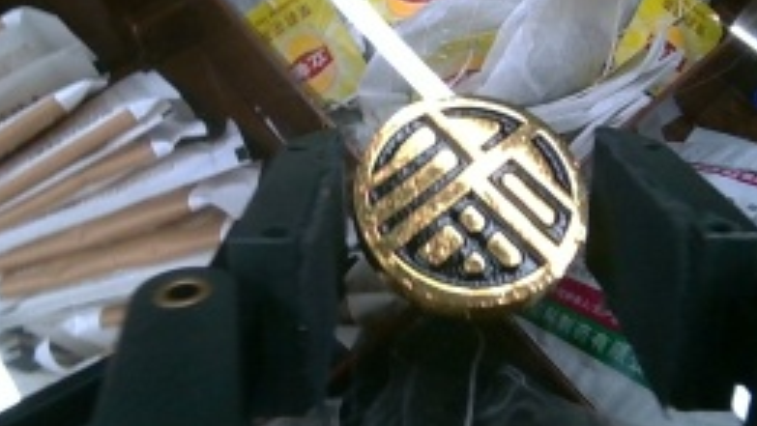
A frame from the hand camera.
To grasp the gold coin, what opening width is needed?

3.2 cm.

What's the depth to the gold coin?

8.8 cm.

